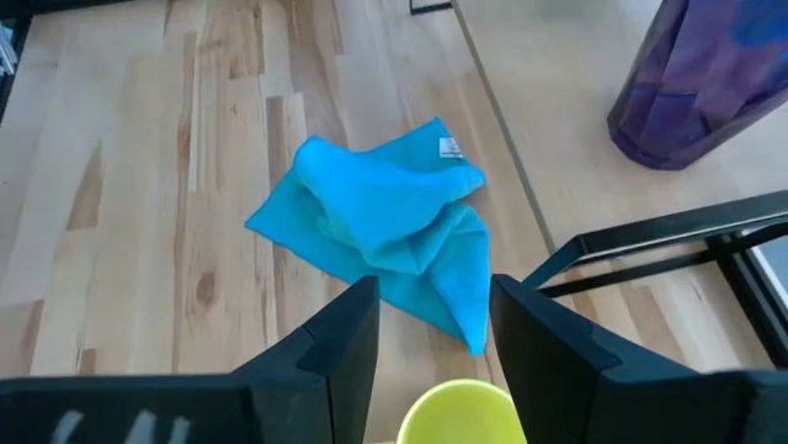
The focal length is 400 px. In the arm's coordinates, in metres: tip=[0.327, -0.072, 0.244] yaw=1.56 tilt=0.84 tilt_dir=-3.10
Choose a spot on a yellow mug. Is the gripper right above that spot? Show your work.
Yellow mug: at (463, 413)
Where the gripper would land: (429, 383)
Offset right in the picture ≈ 0.021 m
Offset up in the picture ≈ -0.025 m
Picture right, in the arm's axes = (cos(yaw), sin(yaw)) = (cos(1.56), sin(1.56)) = (0.011, 1.000)
Picture up, in the arm's axes = (-sin(yaw), cos(yaw)) = (-1.000, 0.011)
Move = offset right · picture right + offset up · picture up = 0.021 · (0.011, 1.000) + (-0.025) · (-1.000, 0.011) = (0.025, 0.021) m
Target = tip + move = (0.327, -0.072) + (0.025, 0.021) = (0.352, -0.051) m
Length of the move = √(0.025² + 0.021²) = 0.033 m
Lined up (within 0.02 m)? 0.033 ≥ 0.02, so no
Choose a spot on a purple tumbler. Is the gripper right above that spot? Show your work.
Purple tumbler: at (707, 82)
Where the gripper would land: (429, 383)
Offset right in the picture ≈ 0.132 m
Offset up in the picture ≈ 0.112 m
Picture right, in the arm's axes = (cos(yaw), sin(yaw)) = (cos(1.56), sin(1.56)) = (0.011, 1.000)
Picture up, in the arm's axes = (-sin(yaw), cos(yaw)) = (-1.000, 0.011)
Move = offset right · picture right + offset up · picture up = 0.132 · (0.011, 1.000) + 0.112 · (-1.000, 0.011) = (-0.111, 0.133) m
Target = tip + move = (0.327, -0.072) + (-0.111, 0.133) = (0.216, 0.061) m
Length of the move = √((-0.111)² + 0.133²) = 0.173 m
Lined up (within 0.02 m)? 0.173 ≥ 0.02, so no
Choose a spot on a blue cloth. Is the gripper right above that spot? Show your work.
Blue cloth: at (365, 211)
Where the gripper would land: (429, 383)
Offset right in the picture ≈ -0.053 m
Offset up in the picture ≈ 0.131 m
Picture right, in the arm's axes = (cos(yaw), sin(yaw)) = (cos(1.56), sin(1.56)) = (0.011, 1.000)
Picture up, in the arm's axes = (-sin(yaw), cos(yaw)) = (-1.000, 0.011)
Move = offset right · picture right + offset up · picture up = -0.053 · (0.011, 1.000) + 0.131 · (-1.000, 0.011) = (-0.132, -0.052) m
Target = tip + move = (0.327, -0.072) + (-0.132, -0.052) = (0.195, -0.124) m
Length of the move = √((-0.132)² + (-0.052)²) = 0.142 m
Lined up (within 0.02 m)? 0.142 ≥ 0.02, so no
